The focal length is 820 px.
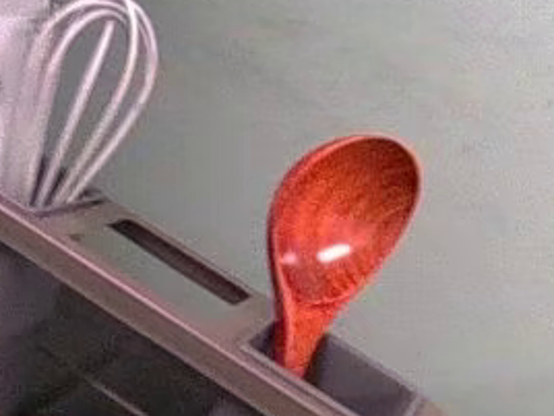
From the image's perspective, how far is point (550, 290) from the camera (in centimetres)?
80.1

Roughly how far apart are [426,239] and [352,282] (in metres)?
0.538

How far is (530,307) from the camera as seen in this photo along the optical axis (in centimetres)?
81.1

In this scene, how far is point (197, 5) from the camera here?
863 millimetres

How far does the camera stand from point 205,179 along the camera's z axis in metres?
0.894

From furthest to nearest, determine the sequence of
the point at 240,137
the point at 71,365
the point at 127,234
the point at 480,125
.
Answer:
the point at 240,137 → the point at 480,125 → the point at 71,365 → the point at 127,234

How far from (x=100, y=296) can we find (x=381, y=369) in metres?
0.109

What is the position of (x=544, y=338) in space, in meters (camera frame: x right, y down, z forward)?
(0.267, 0.131, 0.811)

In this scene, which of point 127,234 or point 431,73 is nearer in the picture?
point 127,234

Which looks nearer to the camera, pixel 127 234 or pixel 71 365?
pixel 127 234

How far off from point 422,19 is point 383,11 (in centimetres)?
3.8

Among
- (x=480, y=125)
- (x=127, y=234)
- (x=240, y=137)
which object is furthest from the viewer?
(x=240, y=137)

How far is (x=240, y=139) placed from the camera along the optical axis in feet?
2.870

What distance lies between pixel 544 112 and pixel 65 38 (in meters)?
0.584

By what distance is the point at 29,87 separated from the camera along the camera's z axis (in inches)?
11.99

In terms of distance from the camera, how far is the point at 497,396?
32.92 inches

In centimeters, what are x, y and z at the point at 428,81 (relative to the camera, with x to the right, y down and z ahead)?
(14.5, -11.9, 80.5)

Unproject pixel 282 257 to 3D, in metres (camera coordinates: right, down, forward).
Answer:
(0.002, 0.018, 0.290)

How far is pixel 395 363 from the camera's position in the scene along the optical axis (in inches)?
34.02

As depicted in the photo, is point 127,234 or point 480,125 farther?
point 480,125

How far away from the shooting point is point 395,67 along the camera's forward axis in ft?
2.665

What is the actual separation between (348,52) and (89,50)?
287 mm

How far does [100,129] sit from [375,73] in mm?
527
